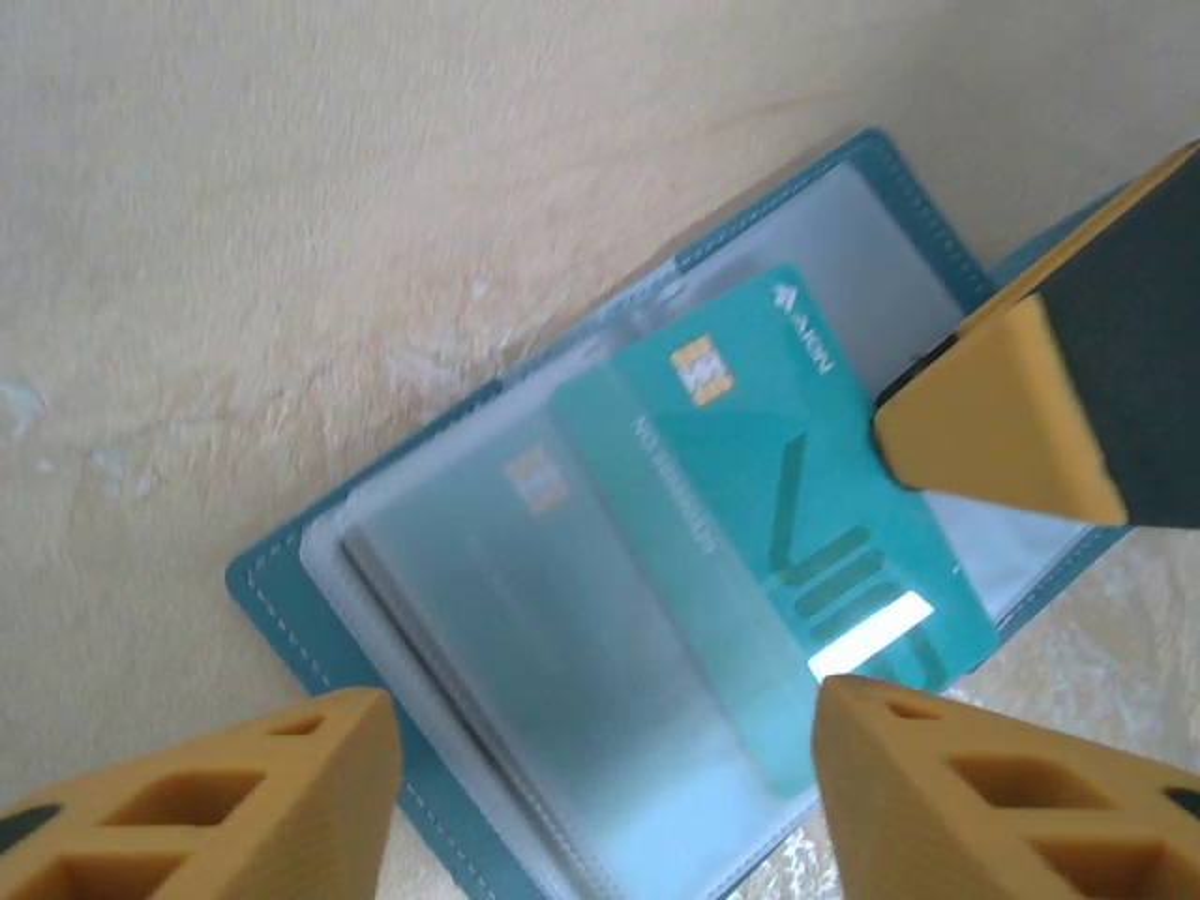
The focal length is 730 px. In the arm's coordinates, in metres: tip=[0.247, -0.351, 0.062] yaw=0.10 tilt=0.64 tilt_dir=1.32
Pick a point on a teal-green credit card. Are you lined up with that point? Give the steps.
Teal-green credit card: pixel (797, 570)
Where the gripper would land, going straight down: (549, 671)
Offset right in the image ≈ 0.046 m
Offset up in the image ≈ 0.017 m
Image right, in the arm's axes = (cos(yaw), sin(yaw)) = (cos(0.10), sin(0.10)) = (0.995, 0.100)
Image up, in the arm's axes = (-sin(yaw), cos(yaw)) = (-0.100, 0.995)
Move = offset right × image right + offset up × image up = 0.046 × (0.995, 0.100) + 0.017 × (-0.100, 0.995) = (0.044, 0.022) m
Goal = tip + move = (0.247, -0.351) + (0.044, 0.022) = (0.291, -0.329) m
Distance to move = √(0.044² + 0.022²) = 0.049 m
Lined up (within 0.02 m)? 0.049 ≥ 0.02, so no
